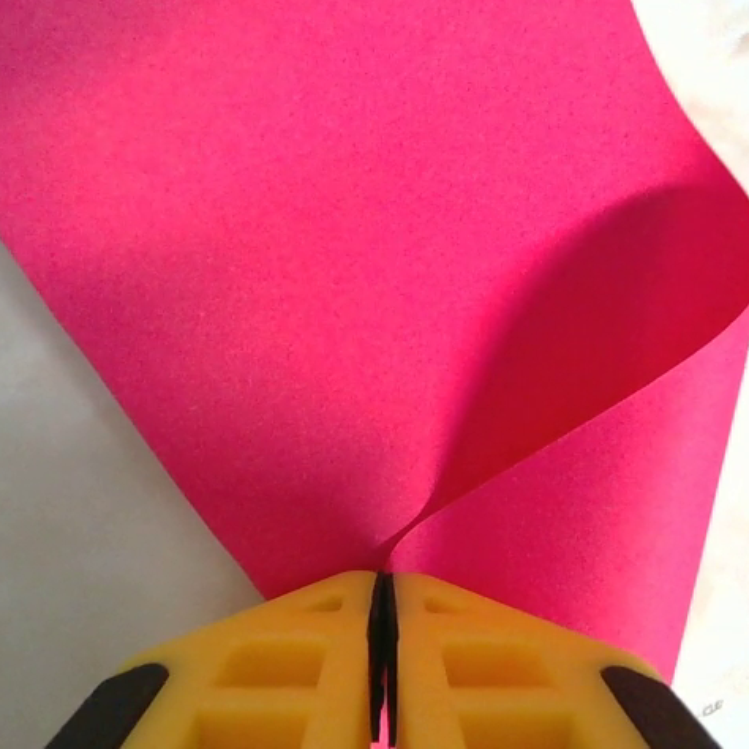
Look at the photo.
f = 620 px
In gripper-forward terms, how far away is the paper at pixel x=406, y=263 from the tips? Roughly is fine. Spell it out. two centimetres
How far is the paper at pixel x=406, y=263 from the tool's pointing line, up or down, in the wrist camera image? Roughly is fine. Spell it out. five centimetres up
